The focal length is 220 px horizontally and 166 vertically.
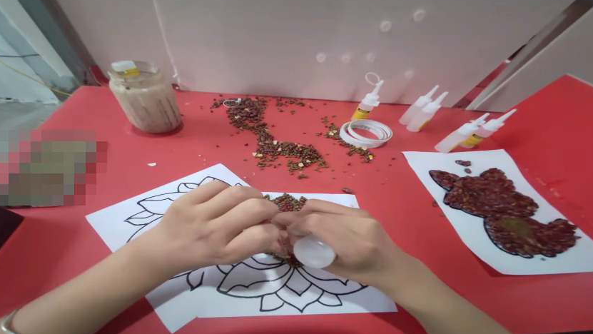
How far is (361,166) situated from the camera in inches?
16.50

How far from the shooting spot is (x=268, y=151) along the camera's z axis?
0.401m

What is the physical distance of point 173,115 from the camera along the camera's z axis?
1.236 ft

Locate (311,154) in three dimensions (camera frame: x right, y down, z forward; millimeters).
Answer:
(25, -28, 414)

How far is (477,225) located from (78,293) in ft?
1.592

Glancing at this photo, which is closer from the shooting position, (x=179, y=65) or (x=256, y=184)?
(x=256, y=184)

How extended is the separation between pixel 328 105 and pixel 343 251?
1.680 ft

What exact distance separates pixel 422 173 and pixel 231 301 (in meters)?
0.405

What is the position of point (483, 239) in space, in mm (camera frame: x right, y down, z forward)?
(267, 140, 335)

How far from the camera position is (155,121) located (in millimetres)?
358

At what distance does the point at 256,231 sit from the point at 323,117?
1.505 ft

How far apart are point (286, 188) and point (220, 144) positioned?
16.4 centimetres

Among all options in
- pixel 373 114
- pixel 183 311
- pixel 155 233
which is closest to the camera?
pixel 155 233

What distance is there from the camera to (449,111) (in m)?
0.652

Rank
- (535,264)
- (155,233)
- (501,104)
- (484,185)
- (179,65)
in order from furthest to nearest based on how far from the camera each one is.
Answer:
1. (501,104)
2. (179,65)
3. (484,185)
4. (535,264)
5. (155,233)

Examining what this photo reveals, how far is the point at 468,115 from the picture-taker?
655 millimetres

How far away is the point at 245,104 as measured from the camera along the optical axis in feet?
1.672

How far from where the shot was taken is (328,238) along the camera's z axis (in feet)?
0.460

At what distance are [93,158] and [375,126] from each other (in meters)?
0.502

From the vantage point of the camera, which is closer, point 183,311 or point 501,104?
point 183,311

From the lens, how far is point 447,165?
46.5cm

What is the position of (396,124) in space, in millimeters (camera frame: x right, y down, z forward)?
(217, -119, 563)

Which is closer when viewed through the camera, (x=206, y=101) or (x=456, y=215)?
(x=456, y=215)
